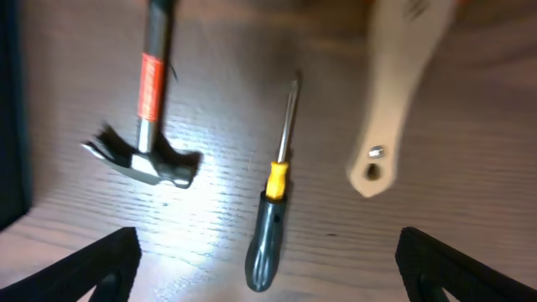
Query: Check whether the handle seen at (265, 244) sits less than 6 centimeters away from the jaw tips.
Result: nope
